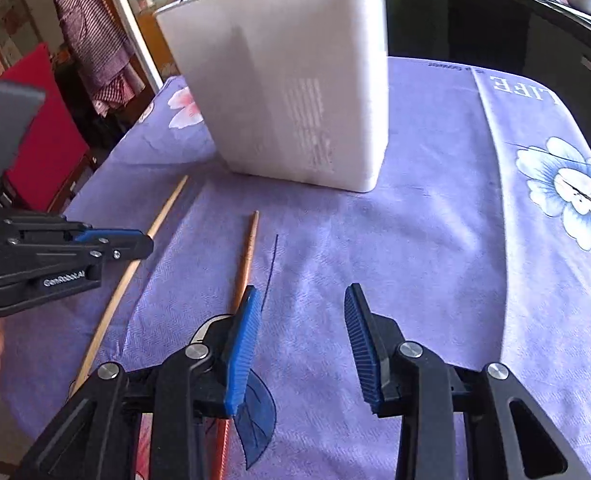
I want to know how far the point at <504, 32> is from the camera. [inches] roughly 24 inches
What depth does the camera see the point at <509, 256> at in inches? roughly 7 inches
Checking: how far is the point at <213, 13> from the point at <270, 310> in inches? roughly 7 inches
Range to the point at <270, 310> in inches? roughly 7 inches
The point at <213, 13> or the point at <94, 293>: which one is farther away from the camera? the point at <94, 293>
